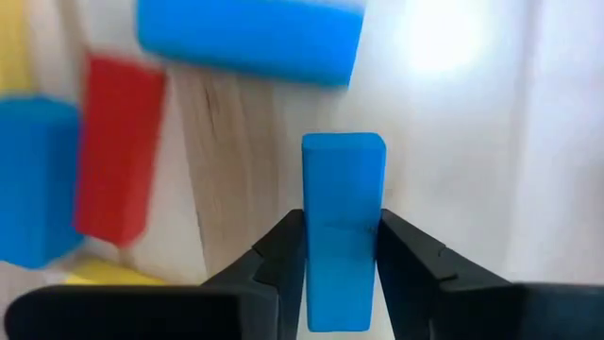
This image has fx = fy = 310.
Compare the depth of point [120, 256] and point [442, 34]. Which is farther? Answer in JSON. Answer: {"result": "point [120, 256]"}
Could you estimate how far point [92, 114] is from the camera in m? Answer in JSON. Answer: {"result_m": 0.110}
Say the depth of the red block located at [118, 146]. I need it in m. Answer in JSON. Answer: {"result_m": 0.112}
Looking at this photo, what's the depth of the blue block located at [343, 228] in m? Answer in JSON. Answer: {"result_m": 0.095}
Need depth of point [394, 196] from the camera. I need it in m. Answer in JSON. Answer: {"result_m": 0.124}
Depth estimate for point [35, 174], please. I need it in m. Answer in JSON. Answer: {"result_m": 0.106}
